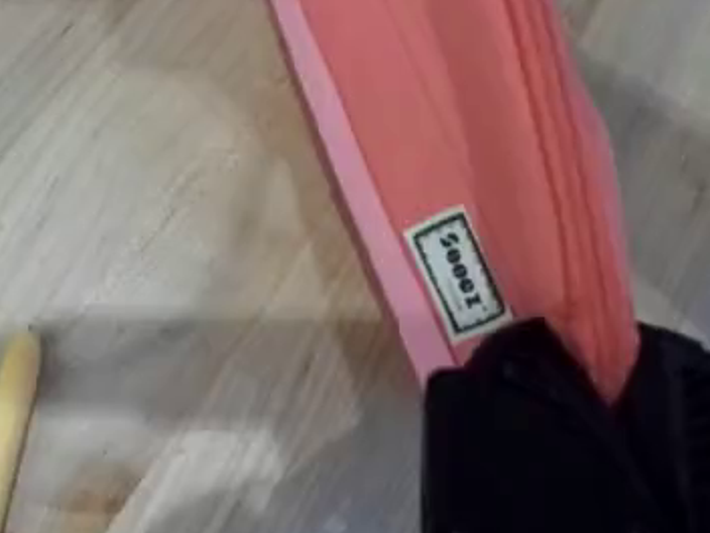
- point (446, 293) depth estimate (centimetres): 20.4
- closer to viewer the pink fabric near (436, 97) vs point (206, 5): pink fabric near (436, 97)
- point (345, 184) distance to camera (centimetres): 22.1
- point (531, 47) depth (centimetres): 17.5
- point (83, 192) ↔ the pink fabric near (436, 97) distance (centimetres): 11.9
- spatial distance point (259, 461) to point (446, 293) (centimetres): 8.3
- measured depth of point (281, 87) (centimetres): 26.1
